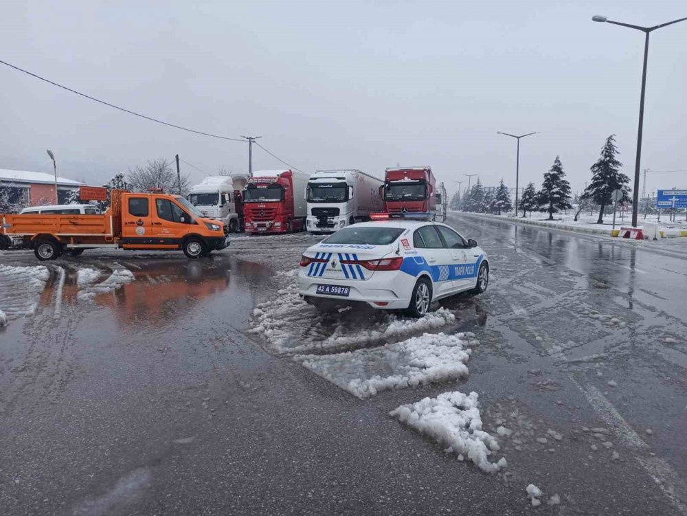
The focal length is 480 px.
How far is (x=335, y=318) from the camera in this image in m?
7.07

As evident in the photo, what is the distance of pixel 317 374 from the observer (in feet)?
15.7

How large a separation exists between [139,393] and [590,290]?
27.1 feet

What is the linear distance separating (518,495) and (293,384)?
7.52 feet

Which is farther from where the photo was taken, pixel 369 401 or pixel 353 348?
pixel 353 348

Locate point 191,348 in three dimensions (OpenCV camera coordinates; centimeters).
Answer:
(-182, 109, 571)

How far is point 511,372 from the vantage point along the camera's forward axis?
4832mm

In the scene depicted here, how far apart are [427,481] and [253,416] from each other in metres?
1.55

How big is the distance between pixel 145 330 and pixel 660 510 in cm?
598

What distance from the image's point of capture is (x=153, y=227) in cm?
1557

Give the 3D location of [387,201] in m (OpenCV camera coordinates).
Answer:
(2.31, -2.98, 25.22)

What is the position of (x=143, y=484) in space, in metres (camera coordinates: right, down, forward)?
(-1.24, 1.41, 2.96)

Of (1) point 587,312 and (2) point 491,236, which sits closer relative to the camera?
(1) point 587,312

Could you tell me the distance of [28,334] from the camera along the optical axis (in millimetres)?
6363

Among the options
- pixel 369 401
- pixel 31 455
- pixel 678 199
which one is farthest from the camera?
pixel 678 199

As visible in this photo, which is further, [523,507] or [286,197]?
[286,197]

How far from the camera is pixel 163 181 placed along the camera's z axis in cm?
6100

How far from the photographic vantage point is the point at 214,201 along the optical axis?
27359 millimetres

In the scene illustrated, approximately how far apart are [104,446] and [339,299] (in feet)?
12.4

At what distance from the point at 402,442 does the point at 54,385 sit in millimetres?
3374

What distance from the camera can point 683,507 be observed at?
2713 millimetres

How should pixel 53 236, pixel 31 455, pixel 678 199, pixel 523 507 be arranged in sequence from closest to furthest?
pixel 523 507 < pixel 31 455 < pixel 53 236 < pixel 678 199

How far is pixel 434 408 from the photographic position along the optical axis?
383cm
